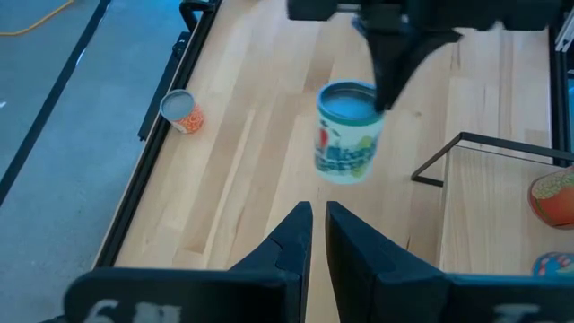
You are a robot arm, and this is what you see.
**What depth would a depth sensor at the camera report for the spot at pixel <418, 49>? Answer in a sentence.**
The camera sees the spot at pixel <418, 49> at a depth of 22.1 centimetres.

**Which object has the greater depth, the spot at pixel <209, 104> or the spot at pixel <300, 256>? Answer in a sentence.**
Of the pair the spot at pixel <209, 104> and the spot at pixel <300, 256>, the one farther out is the spot at pixel <209, 104>.

**What distance separates the spot at pixel <67, 41> from the camera? Answer in a sentence.**
The camera sees the spot at pixel <67, 41> at a depth of 175.6 centimetres.

